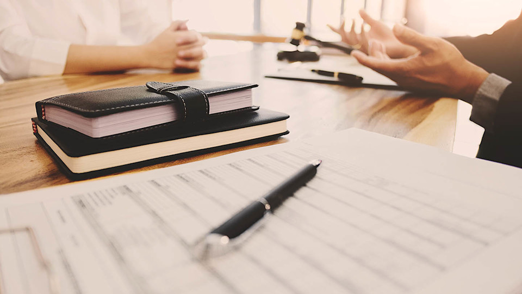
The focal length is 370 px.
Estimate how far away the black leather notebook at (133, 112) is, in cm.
42.2
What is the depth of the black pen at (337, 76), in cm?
94.1
